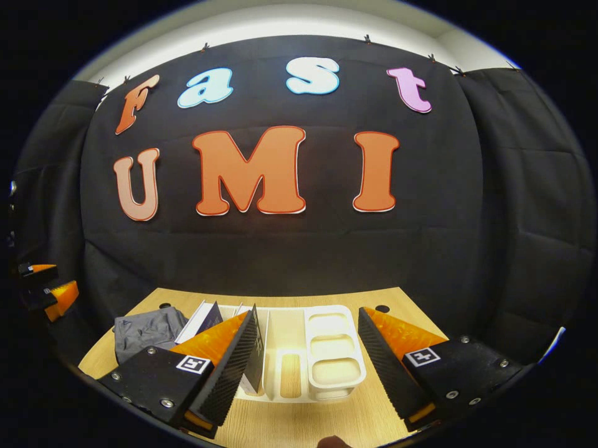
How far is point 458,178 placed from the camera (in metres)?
0.58

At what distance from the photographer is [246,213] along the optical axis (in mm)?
608

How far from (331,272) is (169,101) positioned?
93.8cm

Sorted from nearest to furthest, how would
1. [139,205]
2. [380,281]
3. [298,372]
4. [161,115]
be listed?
[298,372] → [161,115] → [139,205] → [380,281]

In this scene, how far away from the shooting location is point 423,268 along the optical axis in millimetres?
709

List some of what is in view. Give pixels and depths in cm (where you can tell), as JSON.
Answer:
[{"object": "books", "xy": [207, 318], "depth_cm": 30.5}, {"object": "light wooden table", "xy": [297, 423]}, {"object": "schoolbag", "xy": [147, 330]}]

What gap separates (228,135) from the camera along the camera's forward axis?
516 millimetres

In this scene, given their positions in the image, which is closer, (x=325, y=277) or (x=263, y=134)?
(x=263, y=134)

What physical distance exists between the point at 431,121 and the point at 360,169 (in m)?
0.41

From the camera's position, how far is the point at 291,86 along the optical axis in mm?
484

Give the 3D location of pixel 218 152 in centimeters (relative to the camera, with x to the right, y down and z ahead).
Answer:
(-24.2, -24.5, 52.9)

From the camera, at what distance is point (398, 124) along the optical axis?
1.742 ft

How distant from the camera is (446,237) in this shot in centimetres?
66.0

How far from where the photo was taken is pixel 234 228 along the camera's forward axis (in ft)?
2.05

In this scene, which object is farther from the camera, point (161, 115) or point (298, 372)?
point (161, 115)

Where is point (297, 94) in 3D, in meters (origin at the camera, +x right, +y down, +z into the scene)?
(-0.005, -0.458, 0.493)

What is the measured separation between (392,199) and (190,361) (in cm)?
67.4

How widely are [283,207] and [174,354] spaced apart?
554 millimetres
